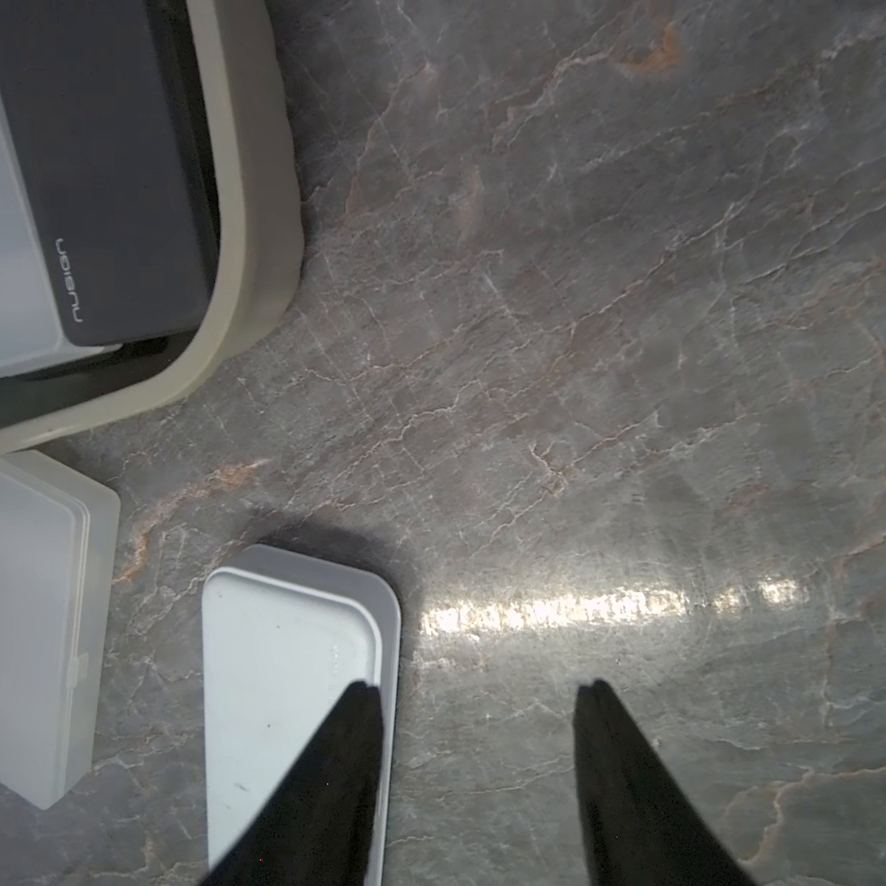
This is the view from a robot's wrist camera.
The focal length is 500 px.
Test item: indicate whether the dark grey pencil case at (105, 177) is located left or right of the gripper.
a: right
b: left
-> b
you need to point at the dark grey pencil case at (105, 177) - up or down in your camera picture?
a: down
b: up
-> b
How far ahead, along the approach direction, is the dark grey pencil case at (105, 177) from the gripper fingers?
a: 0.116 m
b: 0.480 m
c: 0.057 m
d: 0.236 m
-> a
